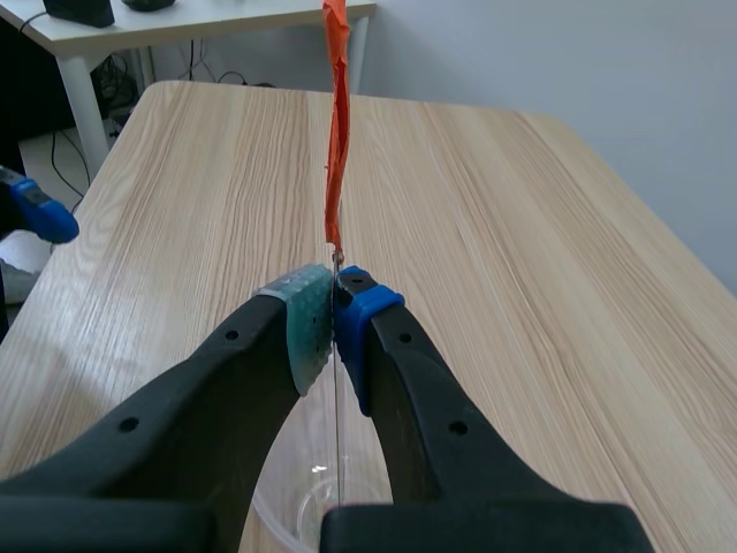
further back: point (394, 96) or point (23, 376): point (394, 96)
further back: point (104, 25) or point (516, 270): point (104, 25)
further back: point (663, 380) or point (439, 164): point (439, 164)
